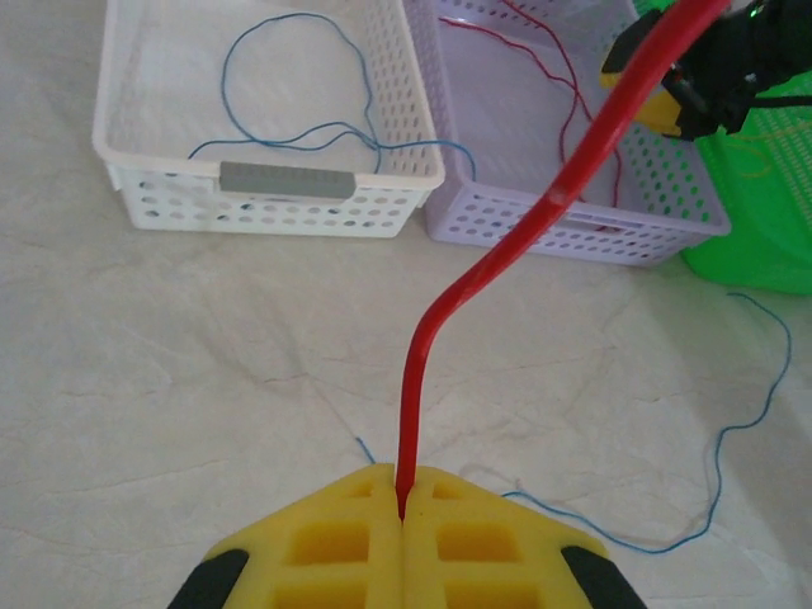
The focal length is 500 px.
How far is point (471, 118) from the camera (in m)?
0.495
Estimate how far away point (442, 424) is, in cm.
34.3
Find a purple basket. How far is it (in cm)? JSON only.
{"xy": [572, 235], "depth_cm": 40.9}
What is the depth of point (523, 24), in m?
0.575
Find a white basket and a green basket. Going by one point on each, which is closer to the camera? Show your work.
White basket: pixel (166, 203), depth: about 31.2 cm
Green basket: pixel (761, 241), depth: about 40.2 cm
Comparison: 31.2 < 40.2
Answer: white basket
